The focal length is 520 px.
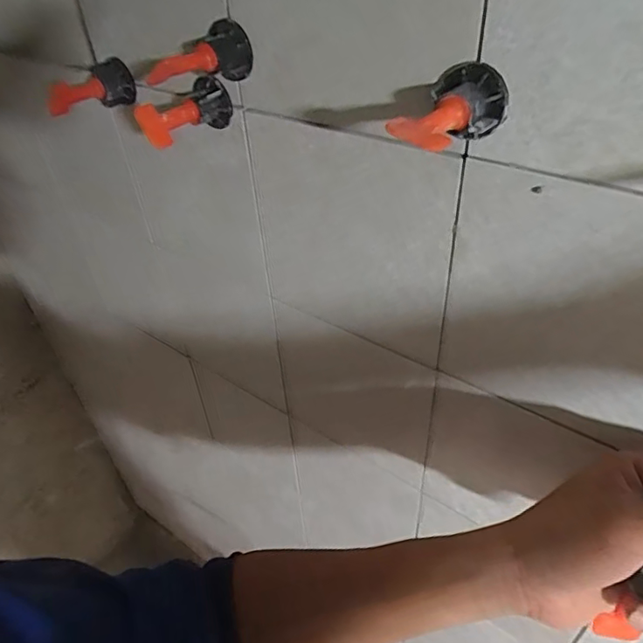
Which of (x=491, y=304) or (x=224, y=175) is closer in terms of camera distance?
(x=491, y=304)

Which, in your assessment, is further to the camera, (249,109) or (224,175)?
(224,175)

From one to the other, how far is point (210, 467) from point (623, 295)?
0.653 meters

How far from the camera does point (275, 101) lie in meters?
0.300

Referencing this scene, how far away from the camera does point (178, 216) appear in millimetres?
442

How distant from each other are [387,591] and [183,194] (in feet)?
1.051

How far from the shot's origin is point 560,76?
205 millimetres

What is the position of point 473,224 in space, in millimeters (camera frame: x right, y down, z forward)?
(78, -50, 267)

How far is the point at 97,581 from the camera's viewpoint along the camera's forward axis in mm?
315

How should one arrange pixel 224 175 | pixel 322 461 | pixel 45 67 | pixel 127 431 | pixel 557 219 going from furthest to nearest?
pixel 127 431
pixel 322 461
pixel 45 67
pixel 224 175
pixel 557 219

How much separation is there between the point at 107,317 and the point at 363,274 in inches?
19.50

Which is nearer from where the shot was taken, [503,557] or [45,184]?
[503,557]

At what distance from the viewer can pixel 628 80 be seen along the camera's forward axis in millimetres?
195

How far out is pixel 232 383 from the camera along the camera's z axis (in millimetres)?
550

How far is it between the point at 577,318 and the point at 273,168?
20.3cm

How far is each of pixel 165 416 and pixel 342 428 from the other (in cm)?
39.4

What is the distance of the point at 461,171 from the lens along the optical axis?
0.253m

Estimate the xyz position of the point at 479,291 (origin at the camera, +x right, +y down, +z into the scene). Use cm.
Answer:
(8.9, -1.7, 29.2)

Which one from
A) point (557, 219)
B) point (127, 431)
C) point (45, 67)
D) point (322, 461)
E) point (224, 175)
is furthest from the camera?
point (127, 431)

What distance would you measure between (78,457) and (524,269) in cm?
105.7

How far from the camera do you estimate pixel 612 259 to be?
0.236 metres

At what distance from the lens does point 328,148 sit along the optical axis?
297 mm

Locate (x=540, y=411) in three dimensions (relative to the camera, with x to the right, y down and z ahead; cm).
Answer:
(13.3, 5.5, 31.4)
